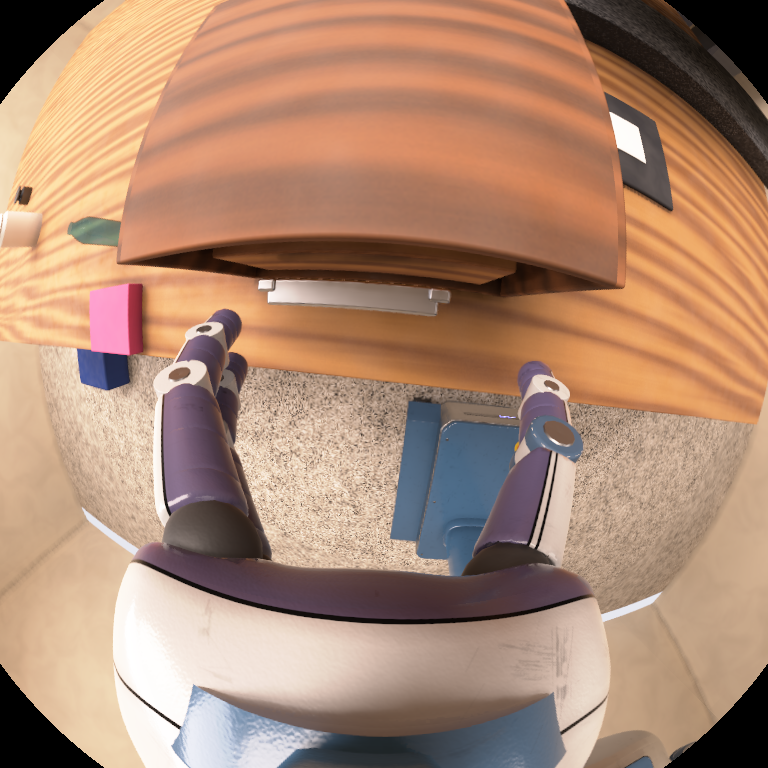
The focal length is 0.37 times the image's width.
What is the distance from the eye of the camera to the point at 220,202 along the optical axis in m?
0.085

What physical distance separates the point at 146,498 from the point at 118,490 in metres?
0.435

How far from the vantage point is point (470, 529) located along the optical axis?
79.3 centimetres

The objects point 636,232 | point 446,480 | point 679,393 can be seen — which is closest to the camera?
point 636,232

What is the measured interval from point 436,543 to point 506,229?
1.009 m

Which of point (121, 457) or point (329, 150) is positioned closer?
point (329, 150)

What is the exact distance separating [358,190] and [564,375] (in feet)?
0.838

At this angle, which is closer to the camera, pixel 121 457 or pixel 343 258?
pixel 343 258

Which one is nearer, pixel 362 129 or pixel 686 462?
pixel 362 129

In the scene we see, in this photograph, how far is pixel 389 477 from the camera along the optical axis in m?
1.130

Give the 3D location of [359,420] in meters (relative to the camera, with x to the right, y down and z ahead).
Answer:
(-0.093, 0.138, 1.077)

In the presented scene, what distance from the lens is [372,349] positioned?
25.7 cm

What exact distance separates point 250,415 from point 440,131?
1.220m

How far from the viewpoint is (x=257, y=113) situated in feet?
0.239

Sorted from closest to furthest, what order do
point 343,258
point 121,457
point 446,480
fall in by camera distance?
1. point 343,258
2. point 446,480
3. point 121,457

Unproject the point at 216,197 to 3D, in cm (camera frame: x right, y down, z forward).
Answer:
(-6.7, -7.5, 8.4)

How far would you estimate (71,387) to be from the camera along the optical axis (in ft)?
4.144

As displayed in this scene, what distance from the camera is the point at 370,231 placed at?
0.085 metres

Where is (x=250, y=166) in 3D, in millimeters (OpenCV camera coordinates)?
(-52, -85, 80)

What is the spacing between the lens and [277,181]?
0.082 m

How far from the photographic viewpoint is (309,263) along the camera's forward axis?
182 mm

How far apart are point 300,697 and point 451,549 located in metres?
0.886

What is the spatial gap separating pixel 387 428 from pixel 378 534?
559 millimetres
